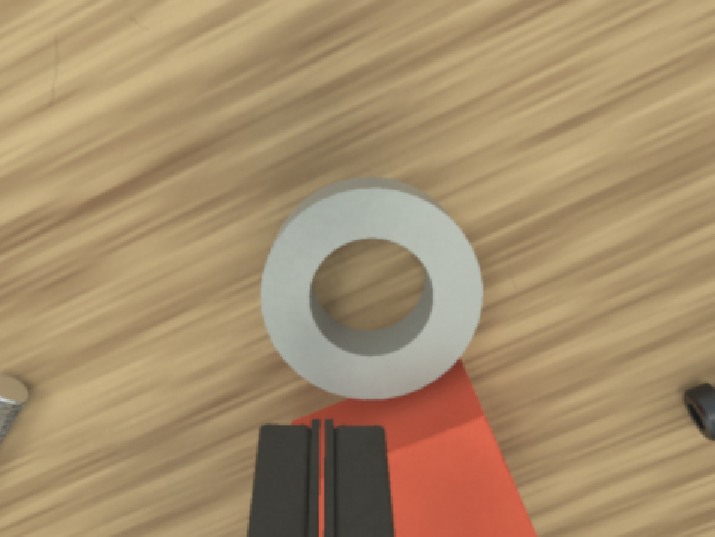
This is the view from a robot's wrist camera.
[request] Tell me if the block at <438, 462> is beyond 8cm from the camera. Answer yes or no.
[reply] Yes.
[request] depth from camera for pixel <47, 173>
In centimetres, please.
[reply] 18.8cm.
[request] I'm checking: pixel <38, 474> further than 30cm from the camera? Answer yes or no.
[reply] No.
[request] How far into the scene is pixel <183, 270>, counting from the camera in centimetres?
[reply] 19.7cm.
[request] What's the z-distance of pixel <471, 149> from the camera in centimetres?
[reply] 18.9cm.
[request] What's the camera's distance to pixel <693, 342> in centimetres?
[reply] 20.6cm.
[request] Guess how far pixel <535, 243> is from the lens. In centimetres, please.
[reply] 19.7cm.
